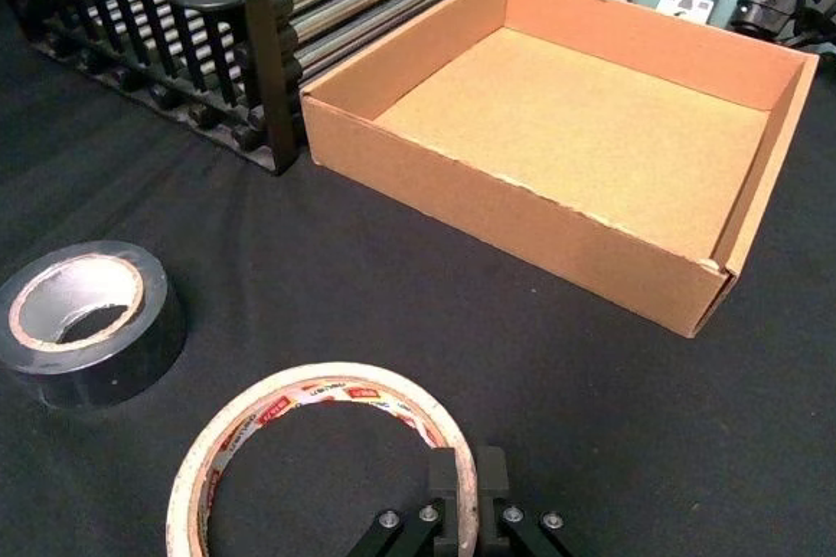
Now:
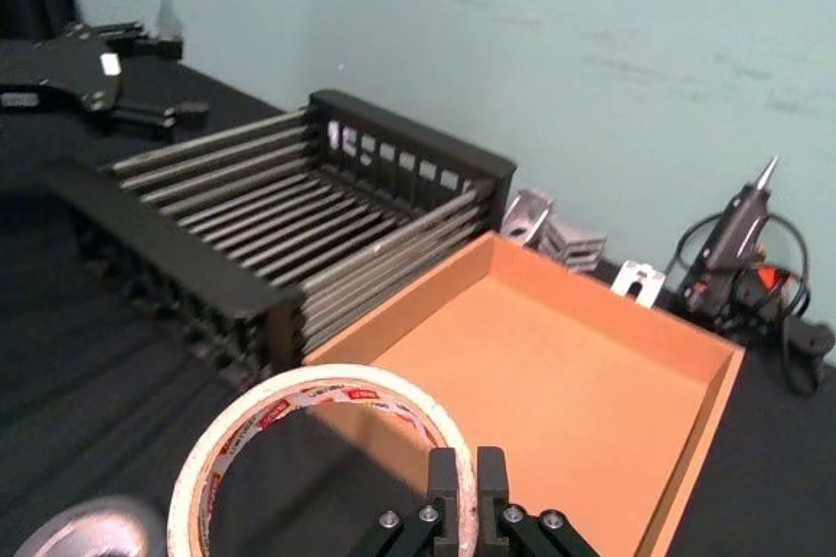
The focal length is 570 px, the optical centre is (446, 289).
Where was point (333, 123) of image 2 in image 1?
out of view
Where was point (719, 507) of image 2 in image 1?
[796, 221]
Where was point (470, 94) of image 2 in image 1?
out of view
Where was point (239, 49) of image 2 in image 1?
out of view
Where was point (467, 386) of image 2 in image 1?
[495, 128]
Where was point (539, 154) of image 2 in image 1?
out of view
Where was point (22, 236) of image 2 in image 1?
out of view
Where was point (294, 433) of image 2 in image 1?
[302, 184]
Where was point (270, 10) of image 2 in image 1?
out of view
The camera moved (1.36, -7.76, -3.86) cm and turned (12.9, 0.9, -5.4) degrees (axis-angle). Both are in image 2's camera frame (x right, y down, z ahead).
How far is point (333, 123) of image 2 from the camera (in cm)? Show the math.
Same point in image 1: out of view, so can't triangulate
Depth ≈ 52.6 cm
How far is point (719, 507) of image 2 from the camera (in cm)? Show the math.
Same point in image 1: (796, 221)
Lens distortion: small
Corrected for the turn = (796, 221) rotated by (-12.9, -0.9, 5.4) degrees = (784, 383)
Parallax in y = 383 − 507 = -124 px
Pixels from centre = 383 − 289 = 94 px
Depth = (focal length × move down − pixels from centre × move ahead) / parallax = (570 × (-7.76) − 94 × (-3.86)) / (-124) = (-4423.2 − (-362.84)) / (-124) = -4060.36 / (-124) = 32.7 cm
